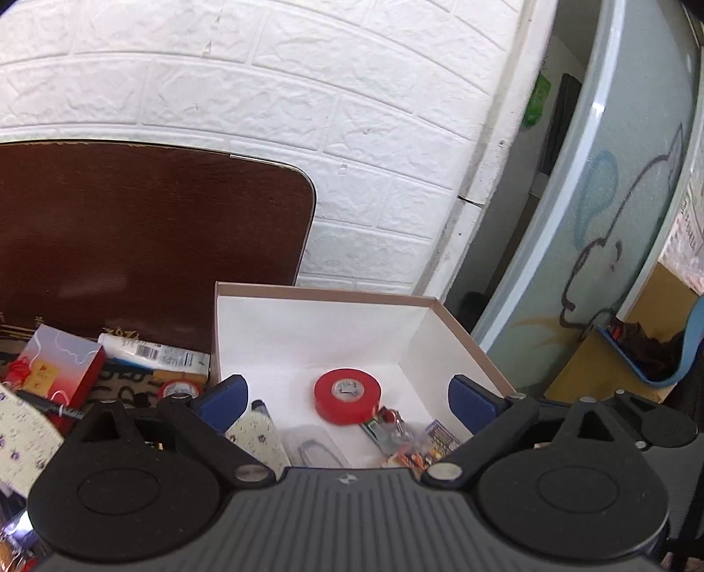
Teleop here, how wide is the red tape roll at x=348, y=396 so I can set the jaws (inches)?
It's about 2.8 inches across.
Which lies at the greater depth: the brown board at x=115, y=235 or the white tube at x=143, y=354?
The white tube is the more distant one.
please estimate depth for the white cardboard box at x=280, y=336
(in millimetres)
342 millimetres or so.
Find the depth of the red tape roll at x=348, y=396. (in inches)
Maybe 13.6 inches.
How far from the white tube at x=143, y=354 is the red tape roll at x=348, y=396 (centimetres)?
It's about 23.2 centimetres.
